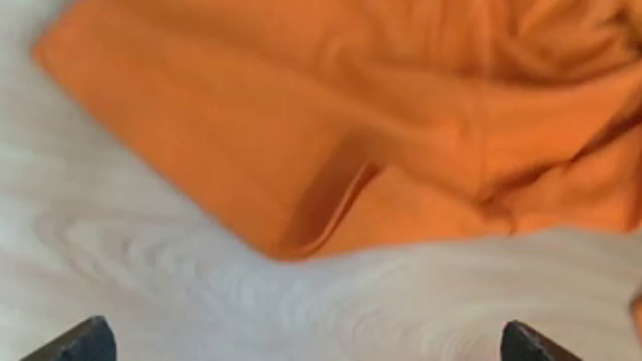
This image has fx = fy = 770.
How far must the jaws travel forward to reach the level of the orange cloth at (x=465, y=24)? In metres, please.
Roughly 0.168 metres.

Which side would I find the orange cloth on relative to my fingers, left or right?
Right.

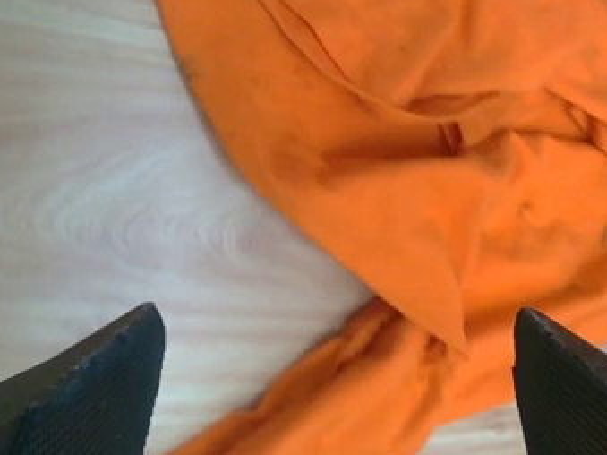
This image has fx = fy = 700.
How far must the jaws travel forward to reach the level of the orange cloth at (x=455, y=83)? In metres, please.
Roughly 0.176 metres.

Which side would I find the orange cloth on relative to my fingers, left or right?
Right.

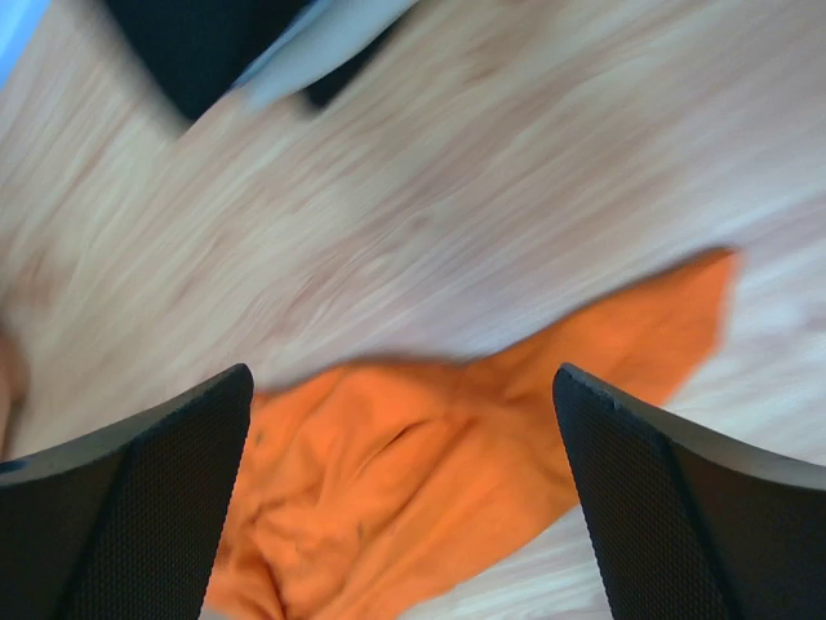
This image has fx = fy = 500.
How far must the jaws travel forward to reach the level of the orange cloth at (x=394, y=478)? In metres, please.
Roughly 0.067 metres.

